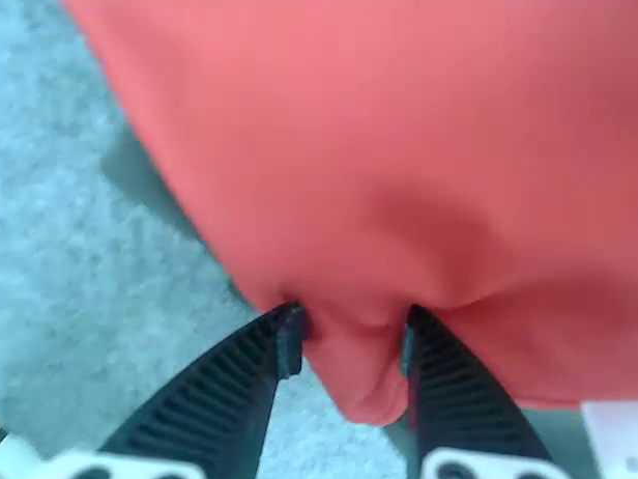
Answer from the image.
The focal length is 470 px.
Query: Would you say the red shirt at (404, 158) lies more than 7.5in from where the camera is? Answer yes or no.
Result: No
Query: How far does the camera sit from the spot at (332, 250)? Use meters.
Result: 0.139m
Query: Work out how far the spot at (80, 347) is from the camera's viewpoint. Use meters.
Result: 0.179m
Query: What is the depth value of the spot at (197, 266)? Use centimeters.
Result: 15.8cm
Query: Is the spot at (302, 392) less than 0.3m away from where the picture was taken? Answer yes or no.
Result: Yes
